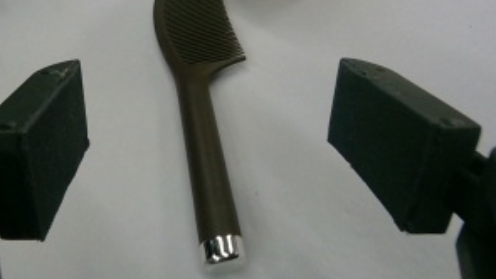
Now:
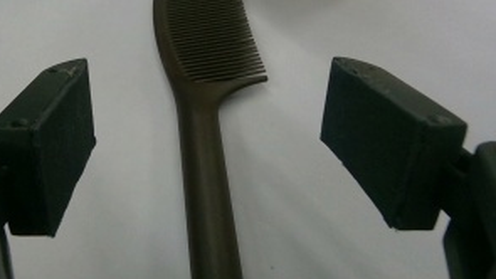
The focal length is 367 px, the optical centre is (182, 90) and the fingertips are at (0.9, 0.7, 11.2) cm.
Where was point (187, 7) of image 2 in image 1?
[180, 13]
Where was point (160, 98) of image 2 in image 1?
[162, 83]
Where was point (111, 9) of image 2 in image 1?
[119, 21]
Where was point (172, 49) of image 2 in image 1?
[170, 44]
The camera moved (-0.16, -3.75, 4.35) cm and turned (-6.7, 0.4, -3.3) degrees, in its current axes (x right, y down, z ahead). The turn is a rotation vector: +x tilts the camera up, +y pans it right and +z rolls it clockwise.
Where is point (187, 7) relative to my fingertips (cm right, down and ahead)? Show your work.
In image 1: (180, 13)
Lens distortion: small
Corrected for the turn = (180, 13) rotated by (6.7, -0.4, 3.3) degrees = (183, -33)
Disparity in y = -33 − 7 = -40 px
Pixels from centre = -33 − 90 = -123 px
Depth = (focal length × move down − pixels from centre × move ahead) / disparity = (367 × (-3.75) − (-123) × 4.35) / (-40) = (-1376.25 − (-535.05)) / (-40) = -841.2 / (-40) = 21.0 cm
Right of the camera = (x − centre x) × depth / focal length = (187 − 182) × 21.0 / 367 = 0.3 cm
Down from the camera = (y − centre y) × depth / focal length = (7 − 90) × 21.0 / 367 = -4.7 cm
From the fingertips = (right, down, depth) − fingertips = (0.3, -4.7, 21.0) − (0.9, 0.7, 11.2) = (-0.6, -5.4, 9.8) cm
Would closing now pinch that exact spot? no
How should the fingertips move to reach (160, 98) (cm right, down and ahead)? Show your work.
In image 1: (162, 83)
Lens distortion: small
Corrected for the turn = (162, 83) rotated by (6.7, -0.4, 3.3) degrees = (161, 39)
Disparity in y = 39 − 98 = -59 px
Pixels from centre = 39 − 90 = -51 px
Depth = (focal length × move down − pixels from centre × move ahead) / disparity = (367 × (-3.75) − (-51) × 4.35) / (-59) = (-1376.25 − (-221.85)) / (-59) = -1154.4 / (-59) = 19.6 cm
Right of the camera = (x − centre x) × depth / focal length = (160 − 182) × 19.6 / 367 = -1.2 cm
Down from the camera = (y − centre y) × depth / focal length = (98 − 90) × 19.6 / 367 = 0.4 cm
From the fingertips = (right, down, depth) − fingertips = (-1.2, 0.4, 19.6) − (0.9, 0.7, 11.2) = (-2.1, -0.3, 8.4) cm
Would closing now pinch that exact spot? no
